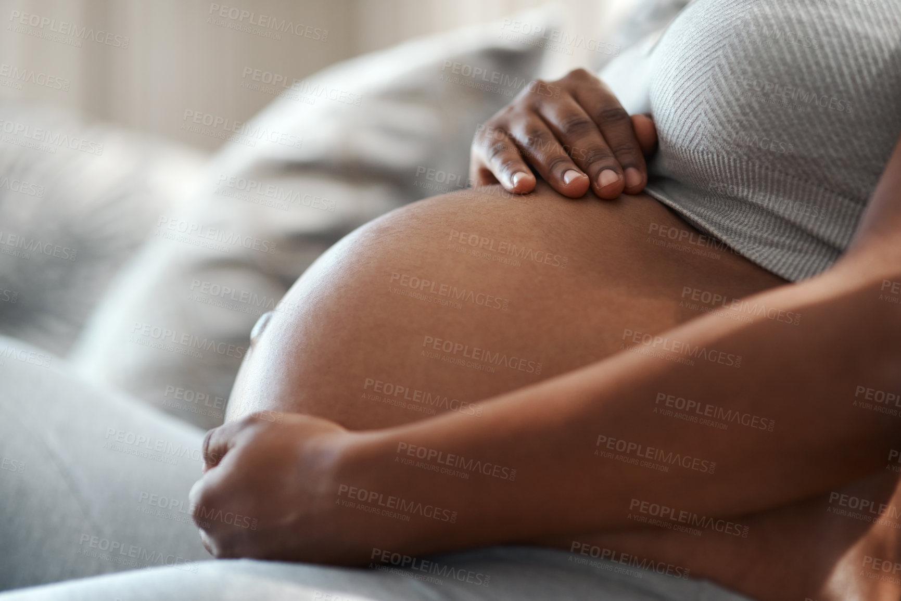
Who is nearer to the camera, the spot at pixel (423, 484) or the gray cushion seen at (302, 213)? The spot at pixel (423, 484).
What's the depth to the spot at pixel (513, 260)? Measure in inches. 19.2 in.
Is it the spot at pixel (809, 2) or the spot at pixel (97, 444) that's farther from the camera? The spot at pixel (97, 444).
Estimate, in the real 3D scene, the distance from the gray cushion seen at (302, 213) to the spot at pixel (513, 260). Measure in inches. 13.0 in.
